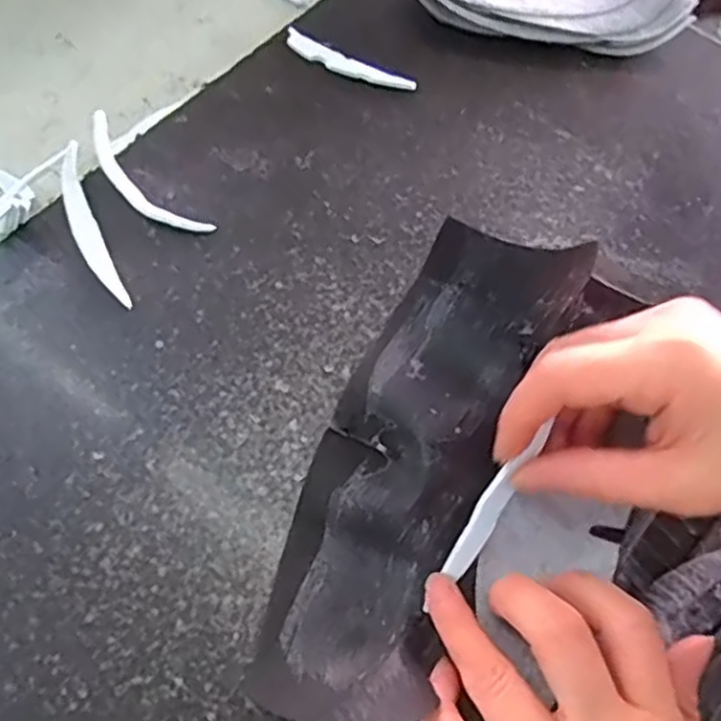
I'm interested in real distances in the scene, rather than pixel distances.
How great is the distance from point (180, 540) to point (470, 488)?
0.12 m

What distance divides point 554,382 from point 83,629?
193 millimetres

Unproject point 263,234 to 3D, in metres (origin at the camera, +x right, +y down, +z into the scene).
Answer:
(-0.046, -0.060, 0.345)

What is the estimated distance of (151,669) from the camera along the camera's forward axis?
0.26 m

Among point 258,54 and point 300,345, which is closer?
point 300,345

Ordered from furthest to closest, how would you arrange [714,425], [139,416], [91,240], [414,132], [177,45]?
[177,45] > [414,132] > [91,240] > [139,416] > [714,425]

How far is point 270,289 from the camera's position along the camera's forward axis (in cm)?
33.2

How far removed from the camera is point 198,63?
43.1cm

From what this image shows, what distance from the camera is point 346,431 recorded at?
28.0cm

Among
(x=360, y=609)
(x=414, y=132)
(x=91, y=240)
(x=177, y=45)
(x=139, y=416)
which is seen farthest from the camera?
(x=177, y=45)

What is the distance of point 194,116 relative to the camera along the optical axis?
372 mm

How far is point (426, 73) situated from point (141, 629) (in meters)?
0.31

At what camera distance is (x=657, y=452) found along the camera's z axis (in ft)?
0.79

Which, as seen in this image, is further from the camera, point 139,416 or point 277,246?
point 277,246

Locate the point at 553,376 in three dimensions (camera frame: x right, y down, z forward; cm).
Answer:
(6.4, 0.5, 24.0)

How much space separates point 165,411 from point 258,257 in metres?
0.09

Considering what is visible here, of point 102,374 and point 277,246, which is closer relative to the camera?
point 102,374

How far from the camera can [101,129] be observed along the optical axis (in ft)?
1.16

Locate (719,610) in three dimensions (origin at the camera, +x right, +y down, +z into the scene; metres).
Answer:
(0.186, 0.130, 0.374)

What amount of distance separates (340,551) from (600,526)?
10.2 cm

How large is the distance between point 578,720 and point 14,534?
0.702 ft

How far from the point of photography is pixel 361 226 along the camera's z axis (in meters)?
0.35

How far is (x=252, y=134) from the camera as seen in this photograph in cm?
36.7
